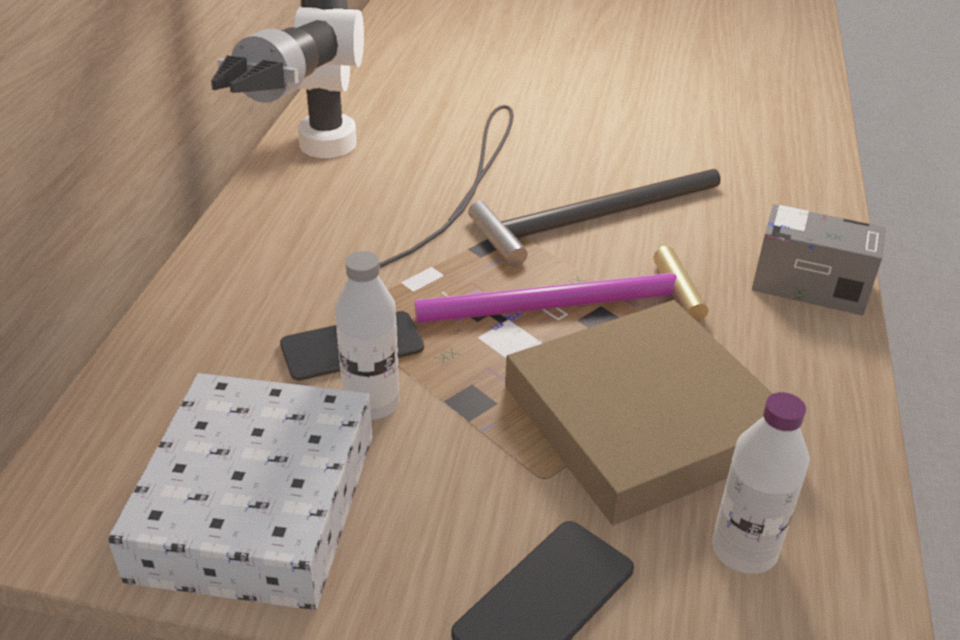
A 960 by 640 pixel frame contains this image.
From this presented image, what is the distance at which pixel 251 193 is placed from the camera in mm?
1304

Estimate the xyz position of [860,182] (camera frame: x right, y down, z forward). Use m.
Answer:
(0.509, -0.184, 1.352)

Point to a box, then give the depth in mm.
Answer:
(638, 407), 944 mm

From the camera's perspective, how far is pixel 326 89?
4.344 ft

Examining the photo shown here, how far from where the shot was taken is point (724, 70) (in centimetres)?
161.2

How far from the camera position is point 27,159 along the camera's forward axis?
3.284 feet

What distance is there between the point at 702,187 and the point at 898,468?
1.598 ft

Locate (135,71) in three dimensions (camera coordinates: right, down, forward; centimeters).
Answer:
(-40.1, -29.0, 117.7)

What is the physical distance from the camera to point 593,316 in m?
1.118

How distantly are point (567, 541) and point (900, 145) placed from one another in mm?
2246

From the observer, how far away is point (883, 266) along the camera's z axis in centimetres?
229.6

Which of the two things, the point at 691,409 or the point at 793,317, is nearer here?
the point at 691,409

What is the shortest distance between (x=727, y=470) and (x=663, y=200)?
1.549 ft

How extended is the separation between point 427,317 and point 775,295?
1.312ft

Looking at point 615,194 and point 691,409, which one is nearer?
point 691,409

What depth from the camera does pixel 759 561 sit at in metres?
0.844

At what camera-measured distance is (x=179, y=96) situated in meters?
1.292

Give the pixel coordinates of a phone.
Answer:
(549, 590)
